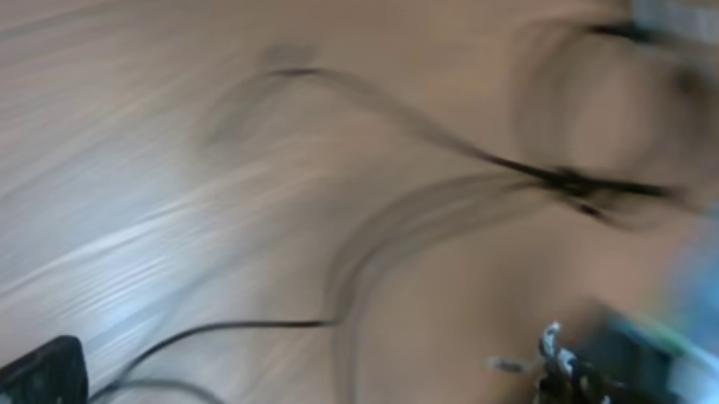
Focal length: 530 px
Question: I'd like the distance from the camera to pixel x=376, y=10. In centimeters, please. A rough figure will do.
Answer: approximately 69 centimeters

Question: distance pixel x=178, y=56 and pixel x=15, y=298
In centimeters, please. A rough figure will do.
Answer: approximately 28 centimeters

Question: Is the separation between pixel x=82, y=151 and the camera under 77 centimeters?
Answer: yep

